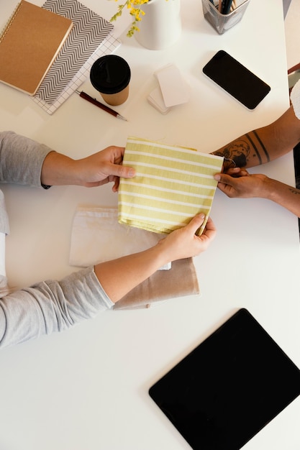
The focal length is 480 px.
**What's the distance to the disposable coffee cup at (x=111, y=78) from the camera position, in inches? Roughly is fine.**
40 in

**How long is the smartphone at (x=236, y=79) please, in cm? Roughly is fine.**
15 cm

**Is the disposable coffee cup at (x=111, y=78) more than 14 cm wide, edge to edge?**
No

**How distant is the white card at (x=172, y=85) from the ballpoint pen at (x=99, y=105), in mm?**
170 mm

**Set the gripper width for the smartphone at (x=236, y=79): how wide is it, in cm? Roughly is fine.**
7 cm

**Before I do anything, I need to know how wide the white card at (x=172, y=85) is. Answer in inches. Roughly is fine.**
2 in

